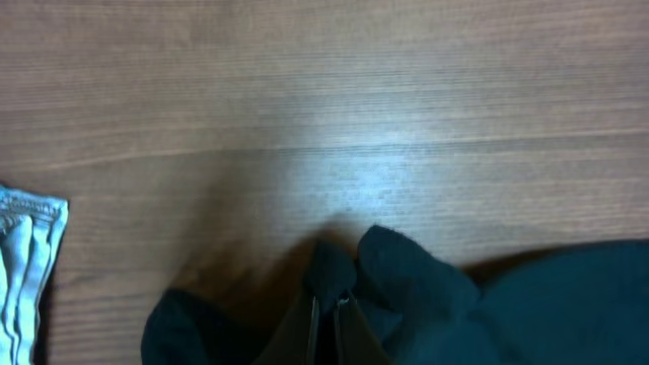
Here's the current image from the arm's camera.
* **camera range to the spot at (629,92):** 281 mm
* **3D distance between the spot at (222,20) and the spot at (508,62):** 236 mm
* **depth to the spot at (222,20):** 257 mm
* **dist the spot at (629,92) to the spot at (261,126):** 315 mm
* **the spot at (261,126) z-depth:** 255 mm
* **sensor-to-spot at (476,97) distance:** 270 mm
* **the spot at (264,51) camera depth:** 258 mm
